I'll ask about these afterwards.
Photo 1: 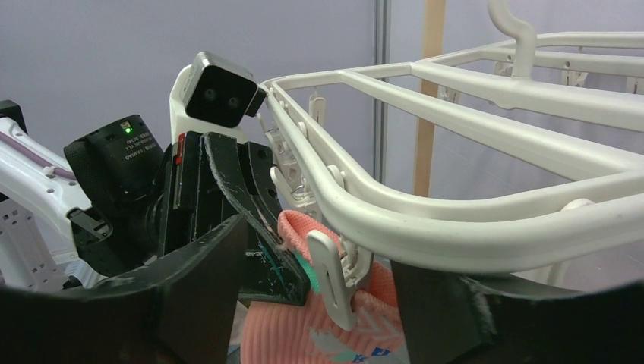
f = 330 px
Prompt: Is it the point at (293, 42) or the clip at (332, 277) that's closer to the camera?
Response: the clip at (332, 277)

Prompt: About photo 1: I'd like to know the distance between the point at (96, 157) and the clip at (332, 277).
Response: 225mm

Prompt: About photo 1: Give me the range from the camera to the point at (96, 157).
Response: 255mm

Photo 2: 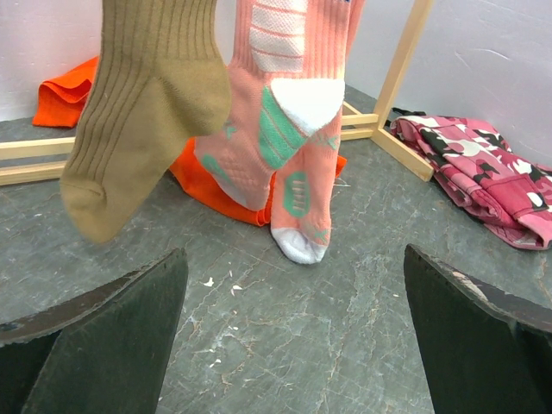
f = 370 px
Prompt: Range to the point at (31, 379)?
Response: 64mm

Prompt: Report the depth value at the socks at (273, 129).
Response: 288mm

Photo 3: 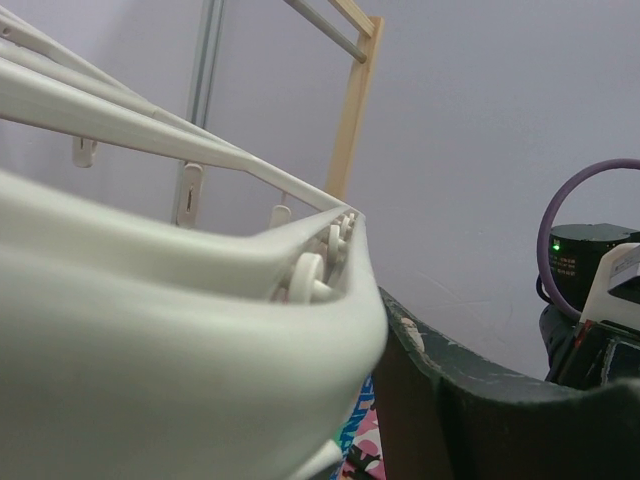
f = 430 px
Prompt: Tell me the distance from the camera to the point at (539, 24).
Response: 681mm

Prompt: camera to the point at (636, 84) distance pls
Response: 676mm

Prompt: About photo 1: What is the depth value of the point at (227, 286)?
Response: 108mm

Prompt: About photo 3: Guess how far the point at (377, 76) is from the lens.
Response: 728mm

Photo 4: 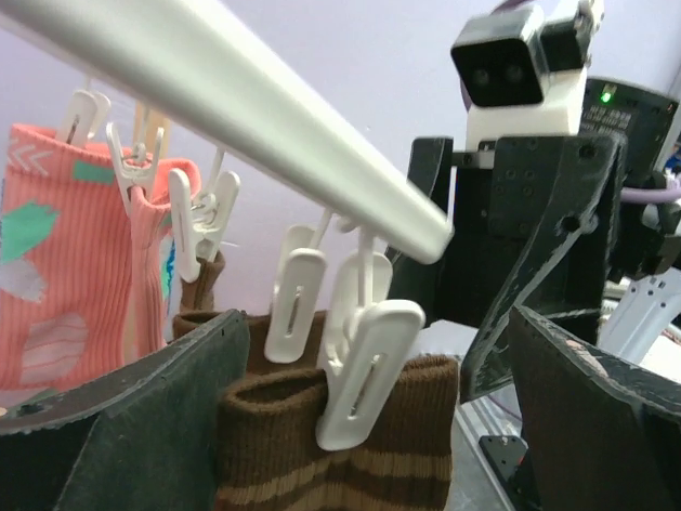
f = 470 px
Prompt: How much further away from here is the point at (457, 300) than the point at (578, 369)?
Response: 162mm

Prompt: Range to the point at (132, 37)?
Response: 71mm

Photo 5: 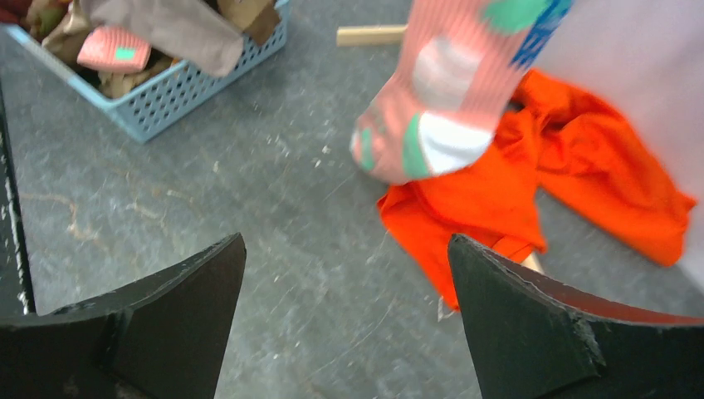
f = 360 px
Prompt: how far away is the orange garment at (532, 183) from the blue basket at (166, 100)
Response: 473mm

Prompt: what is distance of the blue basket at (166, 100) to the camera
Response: 434mm

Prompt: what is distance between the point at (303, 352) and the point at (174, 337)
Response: 302mm

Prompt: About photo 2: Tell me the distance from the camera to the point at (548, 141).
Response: 645mm

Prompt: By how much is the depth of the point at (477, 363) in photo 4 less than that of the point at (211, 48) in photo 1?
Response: 562mm

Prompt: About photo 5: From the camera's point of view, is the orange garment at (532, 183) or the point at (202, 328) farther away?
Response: the orange garment at (532, 183)

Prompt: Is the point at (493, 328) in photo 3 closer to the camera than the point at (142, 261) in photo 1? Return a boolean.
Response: false

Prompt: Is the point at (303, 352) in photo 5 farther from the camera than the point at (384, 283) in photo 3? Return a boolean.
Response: false

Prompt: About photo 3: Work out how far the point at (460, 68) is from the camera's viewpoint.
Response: 708mm

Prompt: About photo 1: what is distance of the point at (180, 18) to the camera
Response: 685mm

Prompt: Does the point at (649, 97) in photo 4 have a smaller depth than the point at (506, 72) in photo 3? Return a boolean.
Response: true

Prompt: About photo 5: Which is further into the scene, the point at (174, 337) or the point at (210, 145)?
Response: the point at (210, 145)

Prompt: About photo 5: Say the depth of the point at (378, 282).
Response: 409mm

